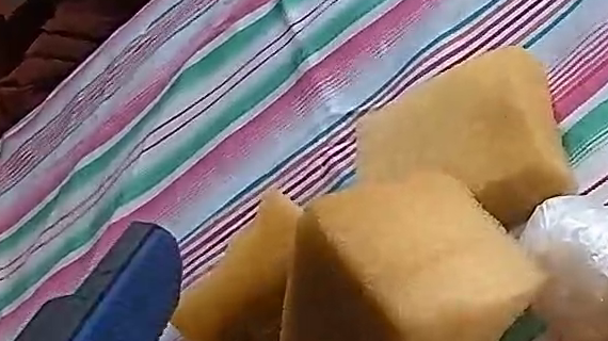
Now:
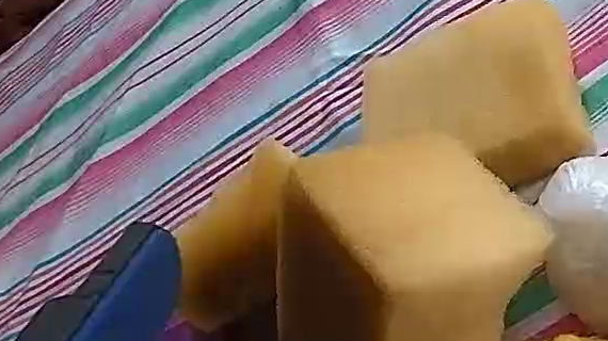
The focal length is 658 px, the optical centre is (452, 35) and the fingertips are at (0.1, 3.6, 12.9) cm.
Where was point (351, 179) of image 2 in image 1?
[362, 219]
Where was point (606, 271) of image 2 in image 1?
[580, 298]
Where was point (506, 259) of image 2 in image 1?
[505, 290]
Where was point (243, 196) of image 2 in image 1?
[255, 245]
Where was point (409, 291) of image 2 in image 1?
[418, 323]
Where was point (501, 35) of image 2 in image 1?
[481, 88]
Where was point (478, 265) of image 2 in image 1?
[481, 296]
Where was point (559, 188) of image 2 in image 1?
[536, 225]
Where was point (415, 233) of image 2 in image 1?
[423, 268]
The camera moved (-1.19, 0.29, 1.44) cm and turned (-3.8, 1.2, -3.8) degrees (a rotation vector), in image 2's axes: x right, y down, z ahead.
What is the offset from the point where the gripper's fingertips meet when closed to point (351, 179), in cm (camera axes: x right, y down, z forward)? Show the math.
Same point in image 1: (362, 219)
Lens distortion: too large to triangulate
Depth by eye ≈ 14.1 cm
Right of the camera = (x - centre x) · depth / focal length = (351 - 452) · 14.1 / 658 = -2.2 cm
Down from the camera = (y - centre y) · depth / focal length = (179 - 35) · 14.1 / 658 = 3.1 cm
From the fingertips = (right, down, depth) - fingertips = (-2.2, 3.1, 14.1) - (0.1, 3.6, 12.9) = (-2.3, -0.5, 1.2) cm
Would closing now pinch that exact spot? maybe
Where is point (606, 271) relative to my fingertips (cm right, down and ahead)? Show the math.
Same point in image 1: (580, 298)
Lens distortion: large, but it mostly cancels out here
With the camera's turn undone = (580, 298) rotated by (3.8, -1.2, 3.8) degrees = (547, 255)
Disparity in x = 547 - 606 = -59 px
Pixels from centre = 547 - 452 = 95 px
Depth = (focal length · move right - pixels from centre · move ahead) / disparity = (658 · (-1.19) - 95 · 1.44) / (-59) = (-783.02 - 136.8) / (-59) = -919.82 / (-59) = 15.6 cm
Right of the camera ≈ 3.9 cm
Down from the camera ≈ 6.0 cm
From the fingertips = (right, down, depth) - fingertips = (3.9, 6.0, 15.6) - (0.1, 3.6, 12.9) = (3.8, 2.4, 2.7) cm
Would closing now pinch that exact spot? no
